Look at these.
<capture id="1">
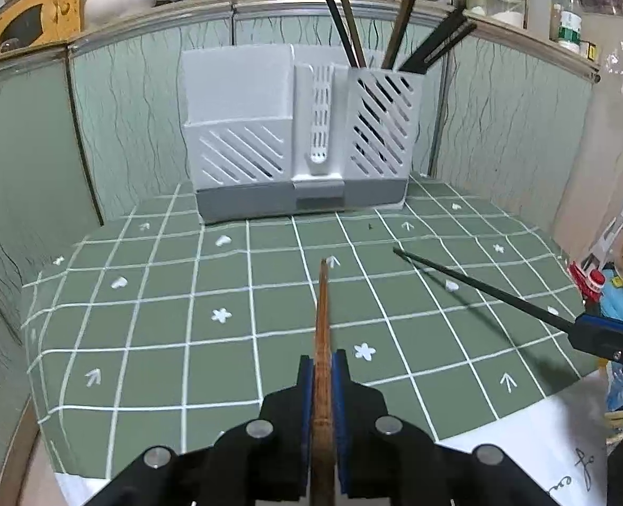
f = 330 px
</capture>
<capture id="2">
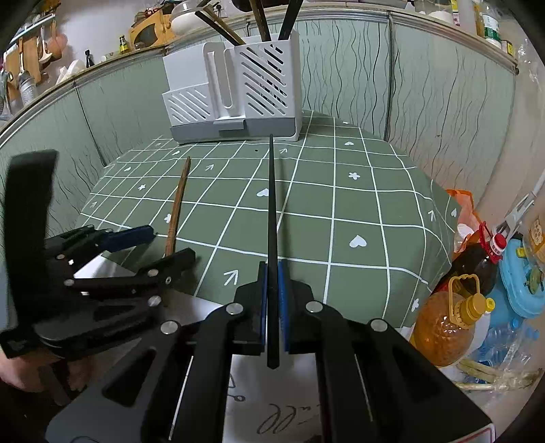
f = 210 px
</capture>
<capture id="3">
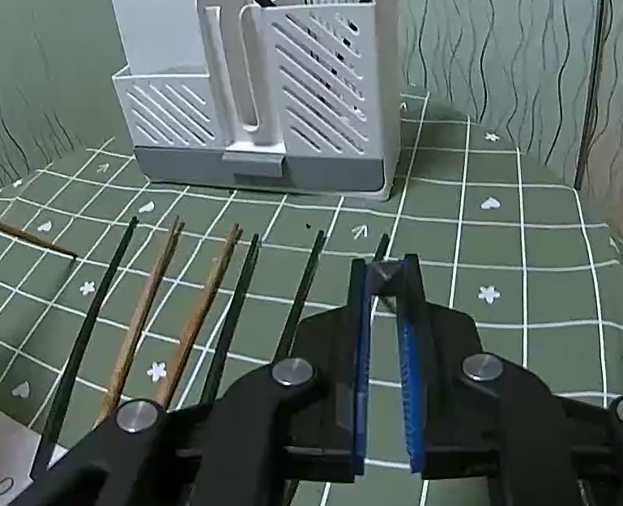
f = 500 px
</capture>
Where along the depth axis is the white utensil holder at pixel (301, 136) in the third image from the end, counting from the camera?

about 312 millimetres

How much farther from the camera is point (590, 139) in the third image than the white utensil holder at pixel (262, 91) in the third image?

about 252 millimetres

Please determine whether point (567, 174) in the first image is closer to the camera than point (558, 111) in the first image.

no

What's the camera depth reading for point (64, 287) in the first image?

about 248 millimetres

